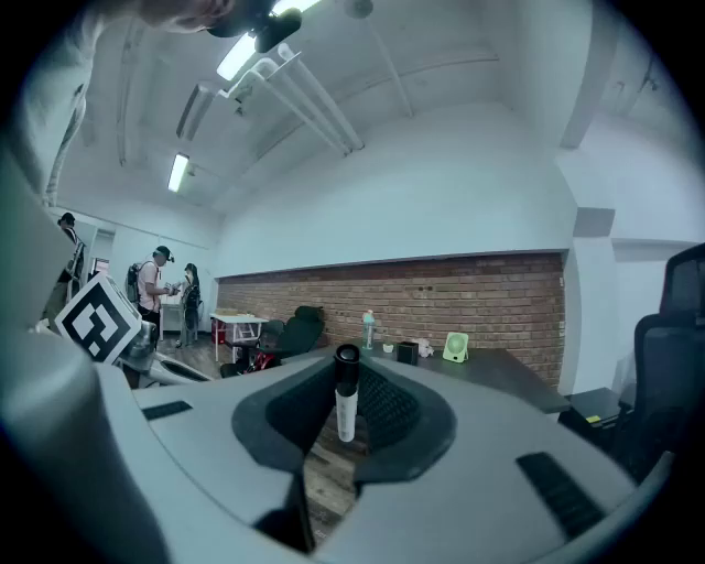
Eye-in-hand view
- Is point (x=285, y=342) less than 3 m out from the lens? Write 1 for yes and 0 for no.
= 1
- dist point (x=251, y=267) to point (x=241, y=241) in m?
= 0.83
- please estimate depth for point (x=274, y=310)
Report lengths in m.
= 2.16
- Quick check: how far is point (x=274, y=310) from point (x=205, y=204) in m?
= 3.72
